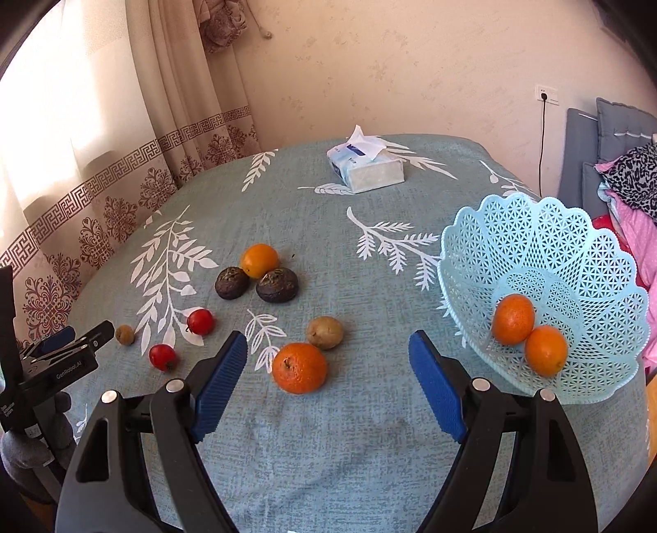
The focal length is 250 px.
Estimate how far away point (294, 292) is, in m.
0.24
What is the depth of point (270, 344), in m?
0.21
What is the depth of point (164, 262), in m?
0.34
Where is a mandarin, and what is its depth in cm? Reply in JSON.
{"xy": [300, 368], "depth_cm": 15.6}
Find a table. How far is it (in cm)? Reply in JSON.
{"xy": [329, 451], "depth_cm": 13.1}
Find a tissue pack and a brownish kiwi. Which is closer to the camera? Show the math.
Tissue pack: at (366, 164), depth ≈ 34.6 cm
Brownish kiwi: at (325, 332), depth ≈ 18.4 cm
Comparison: 18.4 < 34.6
Closer to the camera: brownish kiwi
